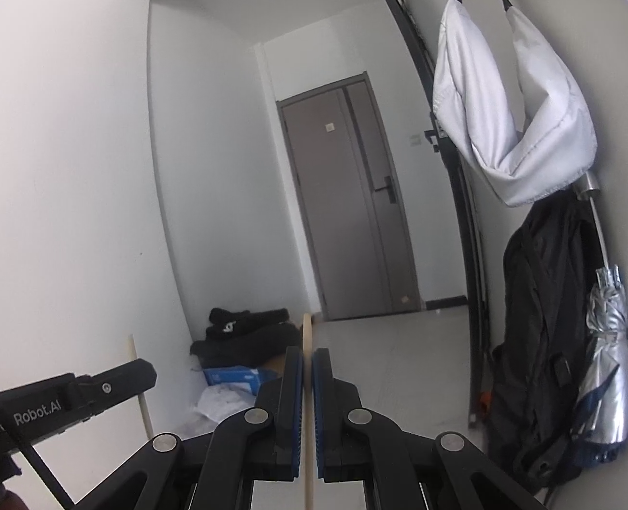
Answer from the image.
* **farthest of point column 115, row 438 and point column 160, row 214:** point column 160, row 214
* **measured depth of point column 394, row 83 (feet):** 6.8
* **depth of point column 373, row 78 (feet):** 7.0
* **point column 406, row 256 ↔ point column 379, row 328 distance (feet):** 2.0
* **dist point column 160, row 214 to point column 373, row 78 (feet):** 6.5
